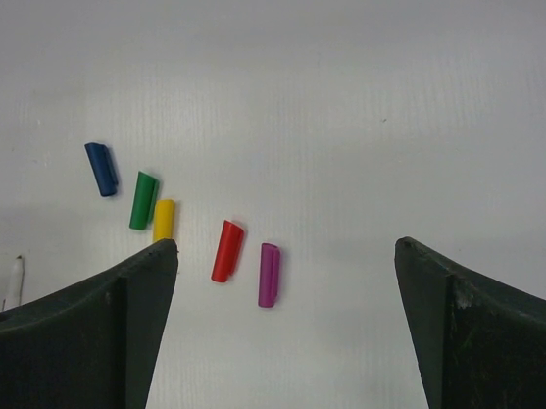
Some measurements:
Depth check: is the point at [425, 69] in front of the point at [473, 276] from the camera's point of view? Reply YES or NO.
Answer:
NO
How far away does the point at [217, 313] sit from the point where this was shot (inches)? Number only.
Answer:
10.5
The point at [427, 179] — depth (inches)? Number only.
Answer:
9.6
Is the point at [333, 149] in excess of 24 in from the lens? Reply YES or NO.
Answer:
NO
